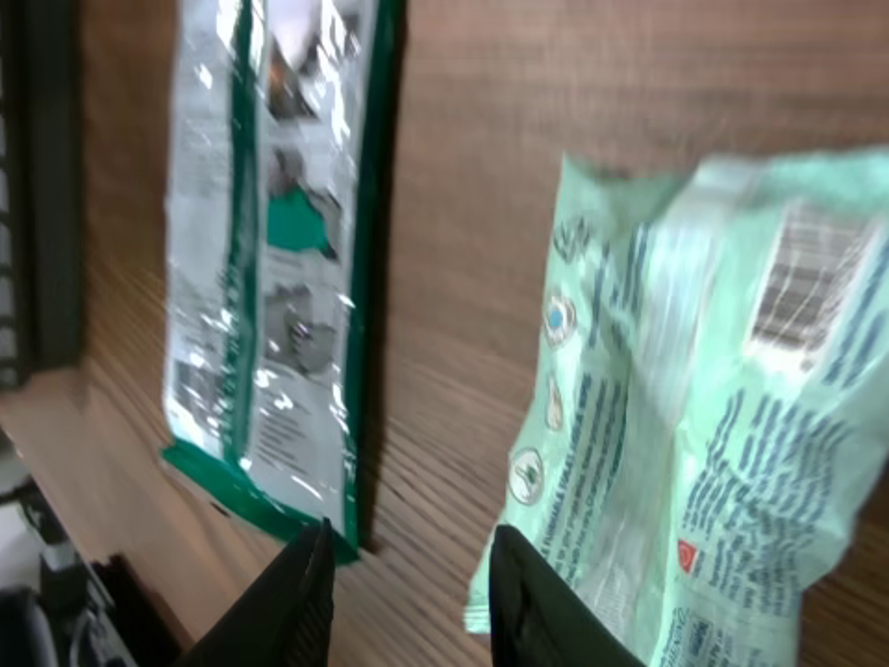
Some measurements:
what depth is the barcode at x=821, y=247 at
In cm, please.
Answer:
around 10.4cm
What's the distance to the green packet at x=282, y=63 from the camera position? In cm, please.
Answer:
around 21.9cm
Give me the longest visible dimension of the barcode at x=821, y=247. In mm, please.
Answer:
around 24mm
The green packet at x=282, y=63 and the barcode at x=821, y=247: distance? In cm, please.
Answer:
around 18.5cm
